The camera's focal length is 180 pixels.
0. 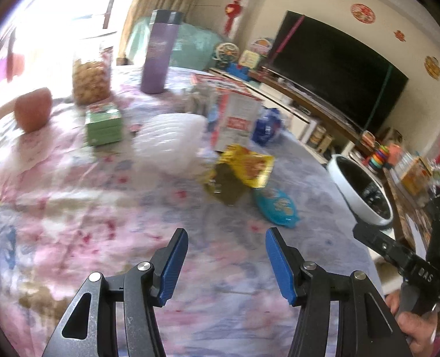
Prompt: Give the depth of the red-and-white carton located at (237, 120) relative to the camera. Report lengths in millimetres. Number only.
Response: 219

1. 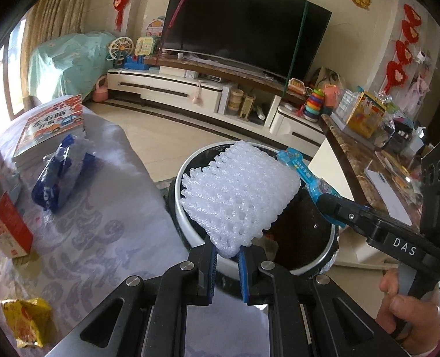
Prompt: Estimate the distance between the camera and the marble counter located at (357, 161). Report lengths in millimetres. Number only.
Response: 493

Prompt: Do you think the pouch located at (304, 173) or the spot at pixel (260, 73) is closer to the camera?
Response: pouch located at (304, 173)

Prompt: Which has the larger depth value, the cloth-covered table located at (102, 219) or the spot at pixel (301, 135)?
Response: spot at pixel (301, 135)

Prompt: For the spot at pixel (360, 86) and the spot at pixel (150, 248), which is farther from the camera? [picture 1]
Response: spot at pixel (360, 86)

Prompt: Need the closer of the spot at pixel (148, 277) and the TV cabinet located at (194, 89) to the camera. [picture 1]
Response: spot at pixel (148, 277)

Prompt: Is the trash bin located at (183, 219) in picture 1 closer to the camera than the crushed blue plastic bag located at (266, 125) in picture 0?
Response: Yes

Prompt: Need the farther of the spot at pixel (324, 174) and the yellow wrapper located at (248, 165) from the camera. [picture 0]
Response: spot at pixel (324, 174)

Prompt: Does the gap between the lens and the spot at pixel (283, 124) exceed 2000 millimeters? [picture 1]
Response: No

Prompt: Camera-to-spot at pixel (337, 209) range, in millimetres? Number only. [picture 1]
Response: 130

